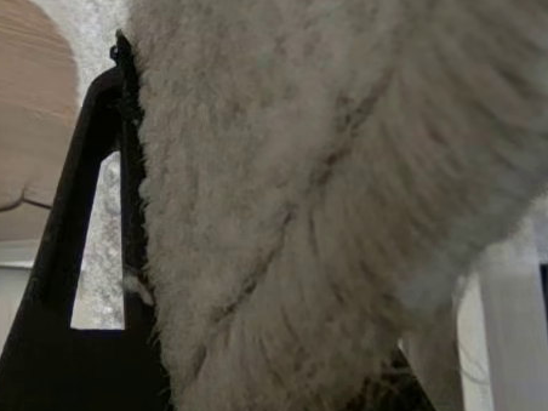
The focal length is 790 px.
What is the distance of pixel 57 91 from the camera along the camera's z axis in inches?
22.34

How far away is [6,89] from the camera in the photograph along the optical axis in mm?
545

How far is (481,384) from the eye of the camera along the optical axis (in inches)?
47.58

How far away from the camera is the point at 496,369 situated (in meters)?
1.228
